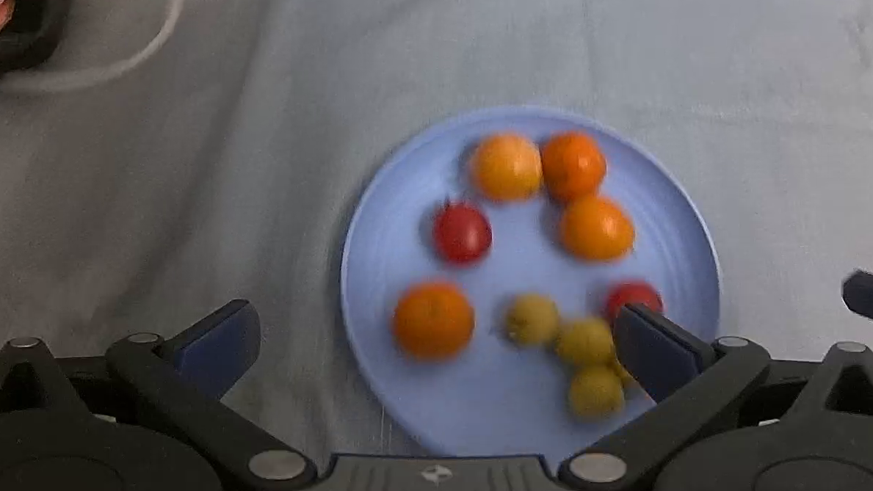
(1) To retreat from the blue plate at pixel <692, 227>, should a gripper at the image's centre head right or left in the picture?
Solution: left
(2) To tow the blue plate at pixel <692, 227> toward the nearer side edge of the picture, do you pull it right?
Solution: yes
